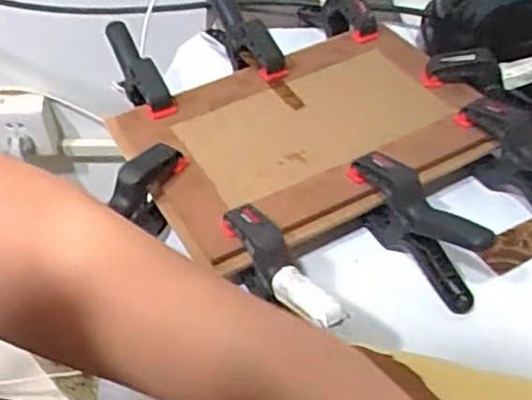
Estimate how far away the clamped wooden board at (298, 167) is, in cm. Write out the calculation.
Endpoints: (157, 207), (474, 90)
True span ≈ 24.7 cm
Apparent span = √((474 − 157)² + (207 − 90)²) = 338 px
Focal length ≈ 620 px
Depth = focal length × true span / apparent span = 620 × 24.7 / 338 = 45.3 cm
